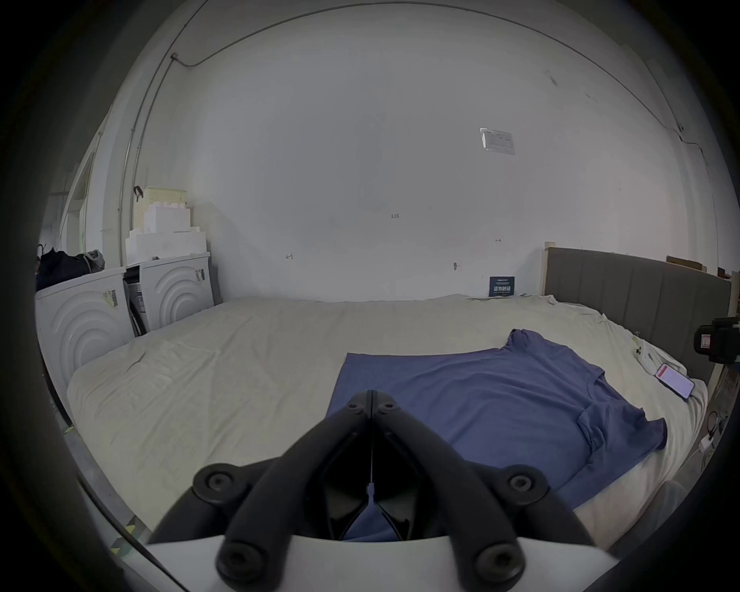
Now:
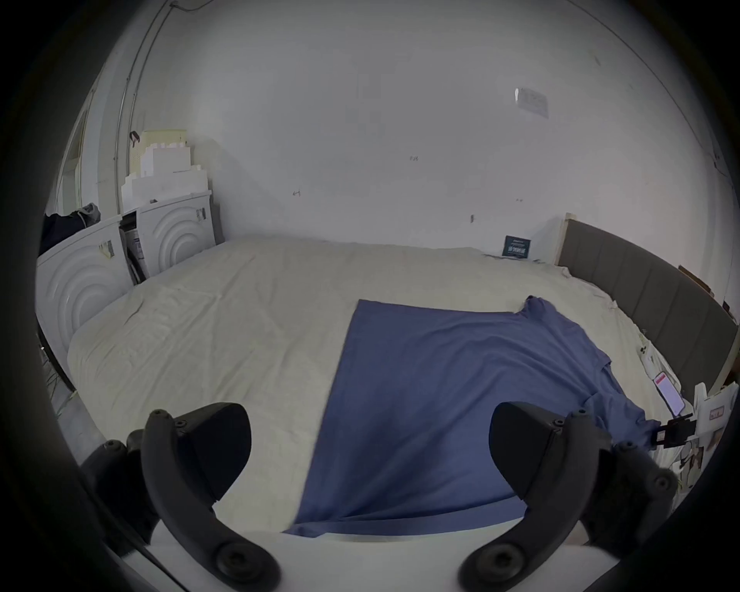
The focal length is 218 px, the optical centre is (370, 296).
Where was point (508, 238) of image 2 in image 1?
[492, 279]
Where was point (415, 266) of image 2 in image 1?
[402, 318]
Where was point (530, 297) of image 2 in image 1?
[513, 331]
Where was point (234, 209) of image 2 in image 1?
[231, 271]
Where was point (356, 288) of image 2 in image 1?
[346, 344]
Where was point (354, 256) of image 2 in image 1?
[345, 314]
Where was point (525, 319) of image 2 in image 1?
[509, 352]
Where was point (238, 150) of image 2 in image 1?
[233, 214]
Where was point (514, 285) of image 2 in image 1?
[499, 322]
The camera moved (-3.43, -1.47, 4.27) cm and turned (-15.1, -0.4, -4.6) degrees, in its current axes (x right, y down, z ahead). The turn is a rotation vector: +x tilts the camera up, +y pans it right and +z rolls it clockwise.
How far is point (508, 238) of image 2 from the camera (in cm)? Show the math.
Same point in image 1: (492, 279)
Lens distortion: too large to triangulate
Depth by eye ≈ 105.7 cm
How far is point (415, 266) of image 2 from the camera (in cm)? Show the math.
Same point in image 1: (402, 318)
Lens distortion: small
Corrected for the turn = (402, 318) rotated by (15.1, 0.4, 4.6) degrees = (404, 263)
Shift in x = 404 - 415 = -11 px
Pixels from centre = 404 - 370 = 34 px
Depth = (focal length × move right - pixels from centre × move ahead) / shift = (218 × (-3.43) - 34 × 4.27) / (-11) = (-747.74 - 145.18) / (-11) = -892.92 / (-11) = 81.2 cm
